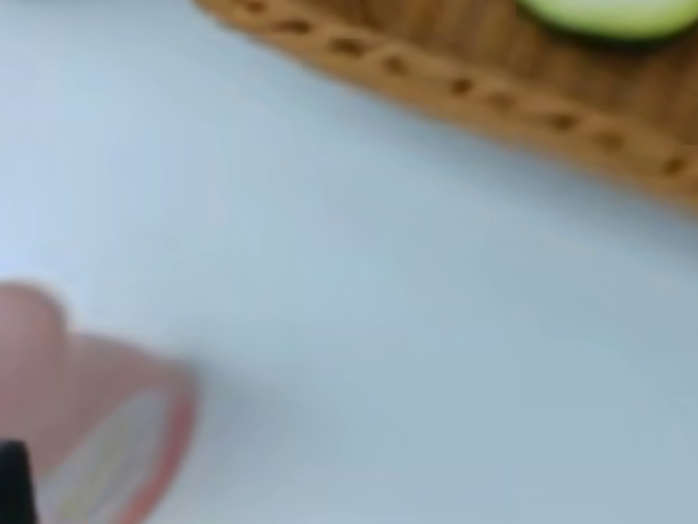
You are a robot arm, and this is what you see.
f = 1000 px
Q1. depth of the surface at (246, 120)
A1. Its depth is about 0.314 metres.

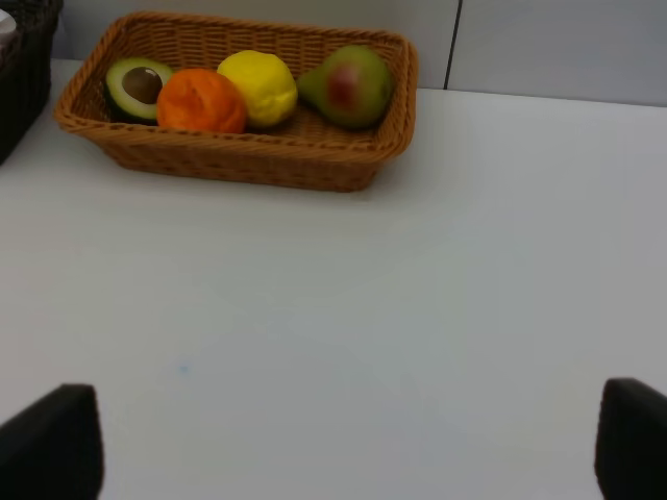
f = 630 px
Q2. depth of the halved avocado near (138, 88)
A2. Its depth is about 0.539 metres.

